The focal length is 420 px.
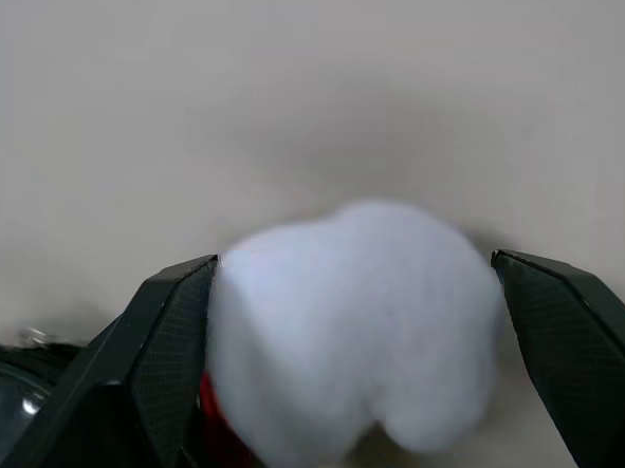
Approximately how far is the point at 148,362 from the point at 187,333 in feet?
0.040

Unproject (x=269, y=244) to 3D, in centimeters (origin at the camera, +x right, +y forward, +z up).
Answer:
(-0.9, 8.7, -0.2)

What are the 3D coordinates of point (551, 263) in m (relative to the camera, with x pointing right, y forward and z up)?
(0.048, 0.083, -0.006)

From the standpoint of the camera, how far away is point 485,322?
0.281 ft

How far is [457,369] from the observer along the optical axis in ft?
0.277

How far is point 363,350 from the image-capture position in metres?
0.081

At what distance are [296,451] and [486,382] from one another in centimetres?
4.1

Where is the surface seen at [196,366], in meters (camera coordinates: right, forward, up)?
(-0.022, 0.078, -0.025)

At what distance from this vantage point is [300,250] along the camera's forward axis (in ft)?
0.280

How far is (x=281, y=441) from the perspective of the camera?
0.081 m

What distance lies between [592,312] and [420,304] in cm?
3.0

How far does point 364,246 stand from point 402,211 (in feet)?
0.036

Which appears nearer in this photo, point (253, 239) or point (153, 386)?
point (153, 386)

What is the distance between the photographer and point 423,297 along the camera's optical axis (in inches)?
3.36

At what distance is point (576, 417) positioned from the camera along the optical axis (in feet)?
0.232

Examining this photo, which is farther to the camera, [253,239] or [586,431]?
[253,239]

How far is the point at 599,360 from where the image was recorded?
0.215 ft

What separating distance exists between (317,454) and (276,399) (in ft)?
0.046

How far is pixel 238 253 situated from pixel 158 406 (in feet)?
0.115

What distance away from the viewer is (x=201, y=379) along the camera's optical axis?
0.082 m

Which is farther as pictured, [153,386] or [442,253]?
[442,253]
